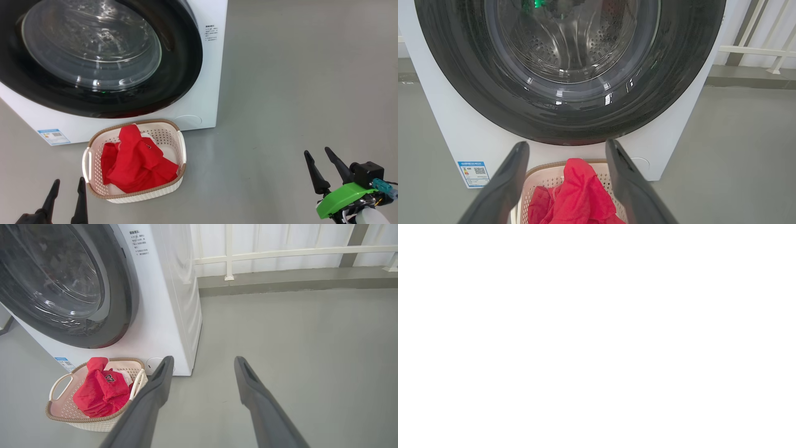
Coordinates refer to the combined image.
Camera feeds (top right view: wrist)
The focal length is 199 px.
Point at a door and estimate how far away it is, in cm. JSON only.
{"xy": [569, 51], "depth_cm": 38.2}
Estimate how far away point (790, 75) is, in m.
1.244
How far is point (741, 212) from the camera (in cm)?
53.1
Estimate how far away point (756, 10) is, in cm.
109.2
